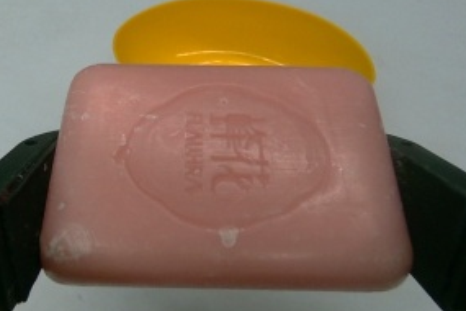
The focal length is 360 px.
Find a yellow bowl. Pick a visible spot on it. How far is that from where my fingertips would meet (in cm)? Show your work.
Where the fingertips would meet: pixel (210, 163), depth ≈ 11.2 cm
Yellow bowl: pixel (242, 31), depth ≈ 20.1 cm
Forward = object depth − fingertip depth = 20.1 − 11.2 = 8.9 cm
Right of the fingertips ≈ 2.6 cm
Down from the fingertips ≈ -6.8 cm
Straight-line distance = √(forward² + right² + down²) = √(8.9² + 2.6² + (-6.8)²) = 11.5 cm
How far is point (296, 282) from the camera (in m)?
0.068
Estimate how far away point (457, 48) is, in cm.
23.0
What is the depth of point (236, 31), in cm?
20.2
